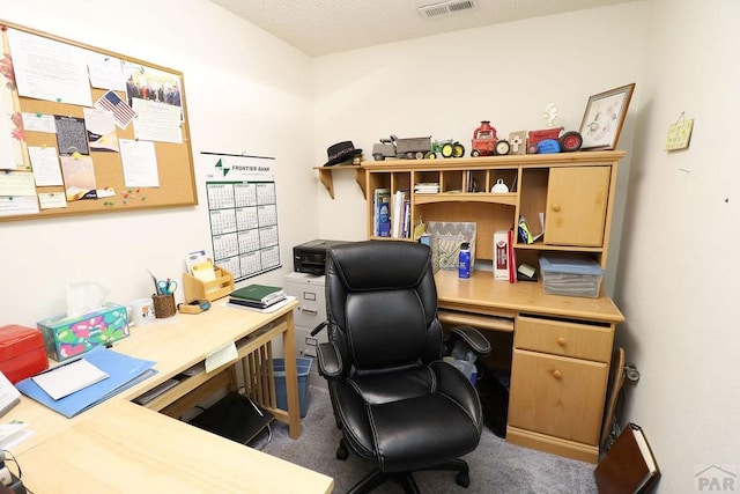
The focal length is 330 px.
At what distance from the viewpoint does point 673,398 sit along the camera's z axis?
1.21 metres

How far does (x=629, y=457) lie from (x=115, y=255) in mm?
2387

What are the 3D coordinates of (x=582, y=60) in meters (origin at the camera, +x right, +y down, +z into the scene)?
(1.27, -1.12, 1.98)

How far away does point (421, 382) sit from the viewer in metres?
1.54

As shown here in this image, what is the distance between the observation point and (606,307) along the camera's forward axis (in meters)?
1.63

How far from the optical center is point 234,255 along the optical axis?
6.82 ft

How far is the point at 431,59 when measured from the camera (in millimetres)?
2320

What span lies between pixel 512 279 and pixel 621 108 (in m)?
1.05

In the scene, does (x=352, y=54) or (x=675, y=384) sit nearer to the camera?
(x=675, y=384)

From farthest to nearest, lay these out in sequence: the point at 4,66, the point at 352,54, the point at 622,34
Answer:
the point at 352,54, the point at 622,34, the point at 4,66

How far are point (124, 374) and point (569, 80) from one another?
2.65 m

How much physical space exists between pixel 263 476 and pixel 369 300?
955 mm

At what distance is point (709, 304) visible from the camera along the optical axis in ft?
3.41

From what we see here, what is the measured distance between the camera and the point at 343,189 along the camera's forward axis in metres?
2.77

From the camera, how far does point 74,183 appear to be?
132cm

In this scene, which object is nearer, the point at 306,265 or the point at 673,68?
the point at 673,68

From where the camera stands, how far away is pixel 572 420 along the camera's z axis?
165 centimetres

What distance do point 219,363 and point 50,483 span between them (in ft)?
1.90

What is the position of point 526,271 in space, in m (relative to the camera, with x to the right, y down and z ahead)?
(0.98, 0.15, 2.08)

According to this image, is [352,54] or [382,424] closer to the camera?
[382,424]

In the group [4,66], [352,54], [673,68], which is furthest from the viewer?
[352,54]

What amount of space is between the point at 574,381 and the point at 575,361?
0.33ft

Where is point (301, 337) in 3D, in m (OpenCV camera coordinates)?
(-0.50, 0.66, 2.41)
